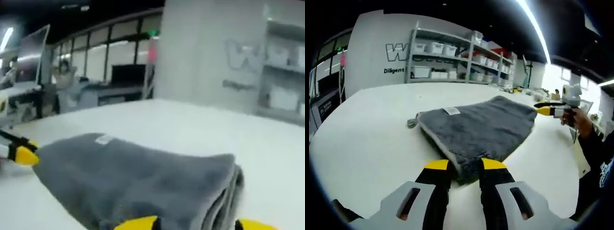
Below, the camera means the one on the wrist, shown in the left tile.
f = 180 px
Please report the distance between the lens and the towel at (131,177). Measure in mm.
227
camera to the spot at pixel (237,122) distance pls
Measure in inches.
27.3
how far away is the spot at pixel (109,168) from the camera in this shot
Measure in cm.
24.7
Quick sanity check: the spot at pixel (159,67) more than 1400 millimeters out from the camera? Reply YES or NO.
YES
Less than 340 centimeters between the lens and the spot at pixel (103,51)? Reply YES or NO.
NO
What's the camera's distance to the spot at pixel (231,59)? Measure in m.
2.435
